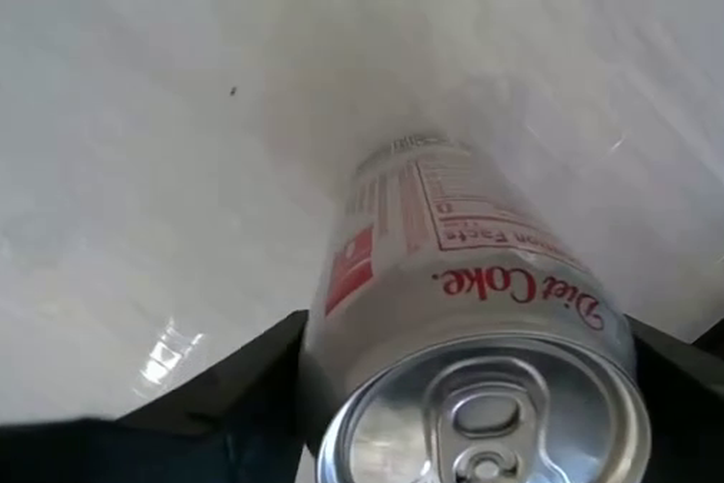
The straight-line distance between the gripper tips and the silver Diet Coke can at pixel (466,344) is 39 mm.
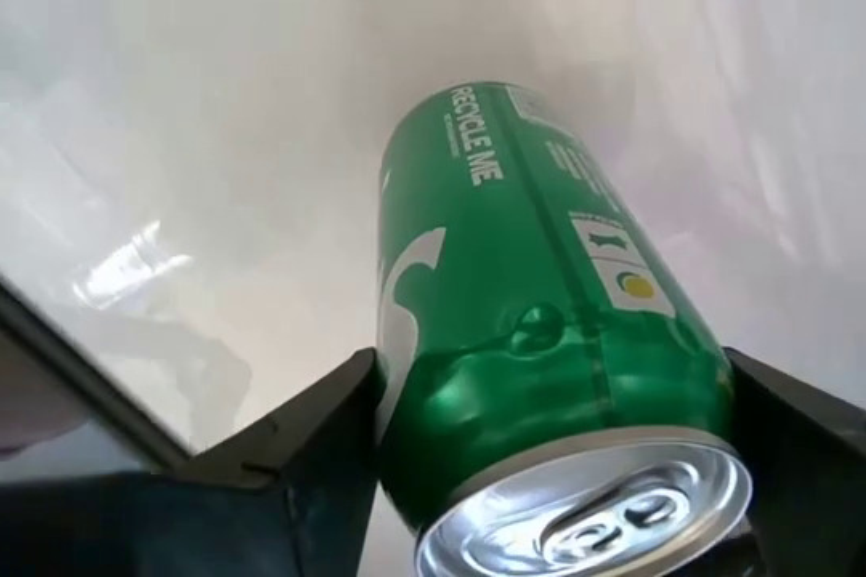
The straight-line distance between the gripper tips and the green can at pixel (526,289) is 36 mm.
